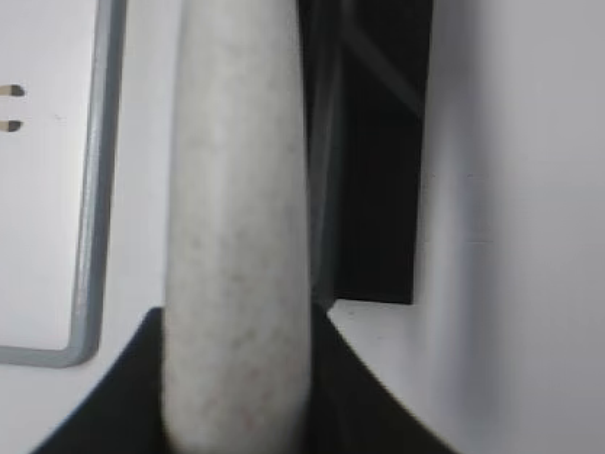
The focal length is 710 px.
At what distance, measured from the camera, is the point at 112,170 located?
316 millimetres

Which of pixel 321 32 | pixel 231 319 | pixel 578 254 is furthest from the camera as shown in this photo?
pixel 578 254

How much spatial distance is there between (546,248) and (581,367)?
4.9cm

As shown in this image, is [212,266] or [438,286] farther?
[438,286]

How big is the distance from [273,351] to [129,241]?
0.776ft

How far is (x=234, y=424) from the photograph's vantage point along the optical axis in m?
0.09

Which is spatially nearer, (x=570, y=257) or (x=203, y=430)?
(x=203, y=430)

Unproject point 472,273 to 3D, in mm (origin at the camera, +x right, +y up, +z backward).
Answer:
(69, -19, -301)

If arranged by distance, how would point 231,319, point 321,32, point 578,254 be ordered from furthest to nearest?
point 578,254 → point 321,32 → point 231,319

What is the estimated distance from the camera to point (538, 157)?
0.982ft

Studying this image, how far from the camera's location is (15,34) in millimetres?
315

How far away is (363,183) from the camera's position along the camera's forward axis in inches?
11.90

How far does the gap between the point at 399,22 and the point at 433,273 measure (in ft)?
0.35

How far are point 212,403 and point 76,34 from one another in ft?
0.87

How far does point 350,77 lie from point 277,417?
0.479ft

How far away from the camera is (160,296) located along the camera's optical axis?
313 mm

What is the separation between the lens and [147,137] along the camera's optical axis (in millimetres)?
315

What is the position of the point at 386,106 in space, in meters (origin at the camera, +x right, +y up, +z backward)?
(0.032, 0.047, -0.278)

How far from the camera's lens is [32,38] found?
31.4 cm

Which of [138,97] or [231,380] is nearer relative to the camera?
[231,380]

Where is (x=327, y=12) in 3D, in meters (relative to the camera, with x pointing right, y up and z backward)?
(0.006, 0.053, -0.178)

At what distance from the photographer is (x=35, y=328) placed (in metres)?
0.31

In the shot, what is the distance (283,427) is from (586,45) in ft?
0.84
